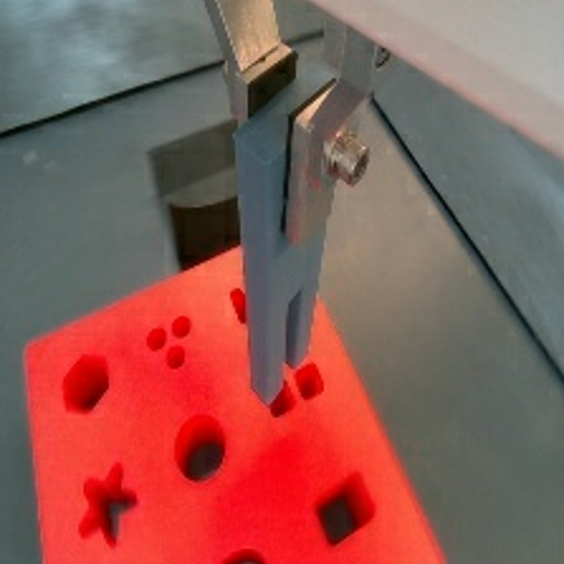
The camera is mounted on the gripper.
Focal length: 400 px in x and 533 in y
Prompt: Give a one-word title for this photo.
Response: Insertion

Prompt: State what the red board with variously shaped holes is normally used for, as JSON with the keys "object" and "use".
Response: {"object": "red board with shaped holes", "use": "fitting matching shaped pieces into its holes"}

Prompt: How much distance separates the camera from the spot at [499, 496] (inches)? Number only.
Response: 13

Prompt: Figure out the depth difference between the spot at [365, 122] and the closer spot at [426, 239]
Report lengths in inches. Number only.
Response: 3

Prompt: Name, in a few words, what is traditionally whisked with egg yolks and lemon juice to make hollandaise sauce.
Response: Melted butter

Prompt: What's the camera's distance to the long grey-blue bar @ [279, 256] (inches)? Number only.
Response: 6

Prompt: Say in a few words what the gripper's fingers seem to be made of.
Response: Bare, silvery metal

